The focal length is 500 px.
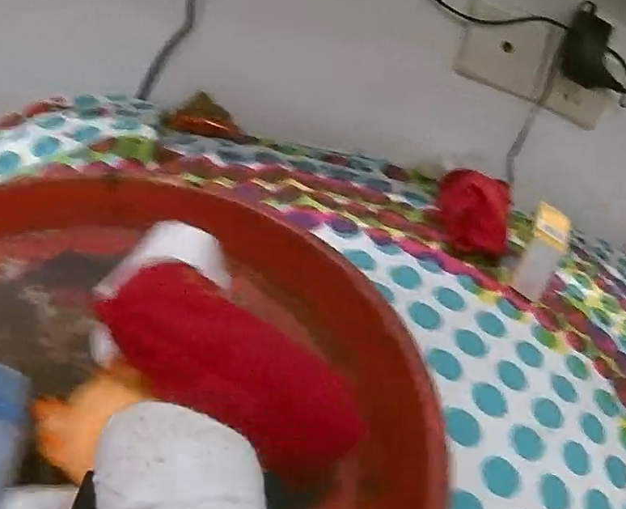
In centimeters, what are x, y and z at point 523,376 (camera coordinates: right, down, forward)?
(14.0, 7.0, 29.5)

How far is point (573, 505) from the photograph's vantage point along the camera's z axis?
22.2cm

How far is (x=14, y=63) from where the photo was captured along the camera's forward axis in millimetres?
428

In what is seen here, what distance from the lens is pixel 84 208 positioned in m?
0.293

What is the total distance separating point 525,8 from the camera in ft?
1.327

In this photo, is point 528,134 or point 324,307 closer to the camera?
point 324,307

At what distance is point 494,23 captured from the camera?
0.414m

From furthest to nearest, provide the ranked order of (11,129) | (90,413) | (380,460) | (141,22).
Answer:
(141,22) > (11,129) > (380,460) > (90,413)

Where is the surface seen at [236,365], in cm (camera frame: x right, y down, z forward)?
(-2.5, 3.7, 16.0)

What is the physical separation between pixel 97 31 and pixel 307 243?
1.066 feet

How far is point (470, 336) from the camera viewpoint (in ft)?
1.021

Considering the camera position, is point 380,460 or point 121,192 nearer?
point 380,460

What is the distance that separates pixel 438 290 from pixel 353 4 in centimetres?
26.5

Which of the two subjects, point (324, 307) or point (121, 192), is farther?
point (121, 192)

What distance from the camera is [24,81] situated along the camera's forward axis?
0.440 meters

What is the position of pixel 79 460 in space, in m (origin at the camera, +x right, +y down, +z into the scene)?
(-0.076, 0.068, 0.142)

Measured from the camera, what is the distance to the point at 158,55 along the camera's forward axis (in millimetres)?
440

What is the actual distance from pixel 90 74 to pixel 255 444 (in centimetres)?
43.0

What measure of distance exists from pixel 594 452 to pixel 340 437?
201 millimetres

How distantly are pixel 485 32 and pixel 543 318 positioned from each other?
261 mm

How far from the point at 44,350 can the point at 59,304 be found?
0.116 ft

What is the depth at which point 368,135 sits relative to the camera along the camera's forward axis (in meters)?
0.488

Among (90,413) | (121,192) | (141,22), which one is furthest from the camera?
(141,22)
